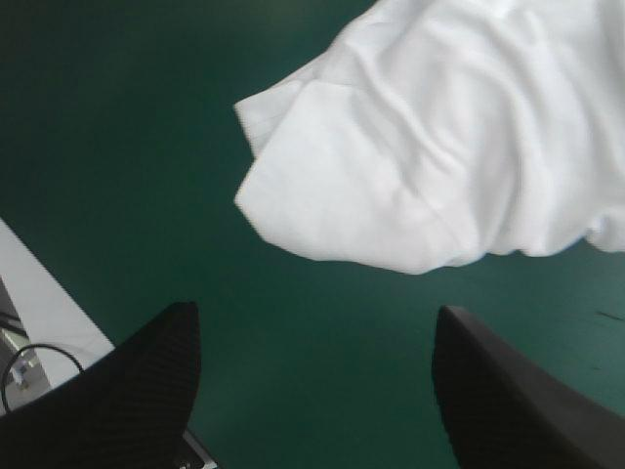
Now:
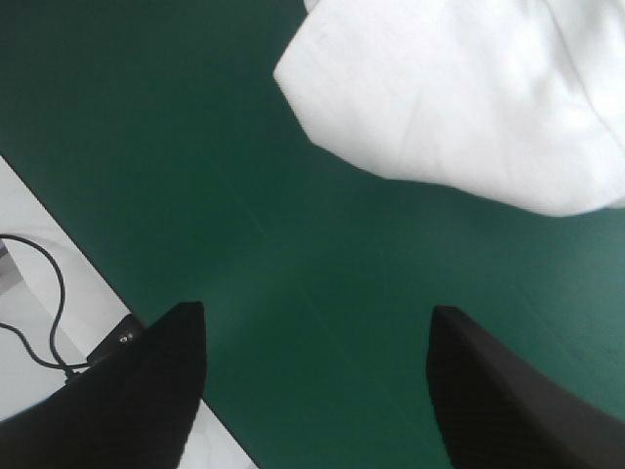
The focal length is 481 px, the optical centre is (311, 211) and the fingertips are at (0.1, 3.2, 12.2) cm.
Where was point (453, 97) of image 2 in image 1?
[346, 205]
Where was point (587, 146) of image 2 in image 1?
[426, 228]
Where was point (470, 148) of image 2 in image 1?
[360, 235]
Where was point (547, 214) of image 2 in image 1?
[410, 273]
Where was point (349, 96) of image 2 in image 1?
[282, 211]
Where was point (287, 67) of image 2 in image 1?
[242, 196]
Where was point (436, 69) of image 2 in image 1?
[333, 190]
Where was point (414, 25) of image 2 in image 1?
[317, 166]
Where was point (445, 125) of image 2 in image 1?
[343, 223]
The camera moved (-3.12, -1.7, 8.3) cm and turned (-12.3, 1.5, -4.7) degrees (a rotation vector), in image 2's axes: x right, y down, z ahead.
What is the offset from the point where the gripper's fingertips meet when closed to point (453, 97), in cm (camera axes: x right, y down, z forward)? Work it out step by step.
Same point in image 1: (346, 205)
Lens distortion: small
Corrected for the turn = (346, 205) rotated by (12.3, -1.5, 4.7) degrees = (339, 103)
Disparity in x = 339 - 453 = -114 px
Pixels from centre = 339 - 311 = 28 px
Depth = (focal length × move right - pixels from centre × move ahead) / disparity = (481 × (-3.12) - 28 × 8.3) / (-114) = (-1500.72 - 232.4) / (-114) = -1733.12 / (-114) = 15.2 cm
Right of the camera = (x - centre x) × depth / focal length = (453 - 311) × 15.2 / 481 = 4.5 cm
Down from the camera = (y - centre y) × depth / focal length = (97 - 211) × 15.2 / 481 = -3.6 cm
Offset = (right, down, depth) - fingertips = (4.5, -3.6, 15.2) - (0.1, 3.2, 12.2) = (4.4, -6.8, 3.0) cm
Between the fingers? no
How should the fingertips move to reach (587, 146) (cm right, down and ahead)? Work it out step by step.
Same point in image 1: (426, 228)
Lens distortion: small
Corrected for the turn = (426, 228) rotated by (12.3, -1.5, 4.7) degrees = (417, 133)
Disparity in x = 417 - 587 = -170 px
Pixels from centre = 417 - 311 = 106 px
Depth = (focal length × move right - pixels from centre × move ahead) / disparity = (481 × (-3.12) - 106 × 8.3) / (-170) = (-1500.72 - 879.8) / (-170) = -2380.52 / (-170) = 14.0 cm
Right of the camera = (x - centre x) × depth / focal length = (587 - 311) × 14.0 / 481 = 8.0 cm
Down from the camera = (y - centre y) × depth / focal length = (146 - 211) × 14.0 / 481 = -1.9 cm
Offset = (right, down, depth) - fingertips = (8.0, -1.9, 14.0) - (0.1, 3.2, 12.2) = (7.9, -5.1, 1.8) cm
Between the fingers? no
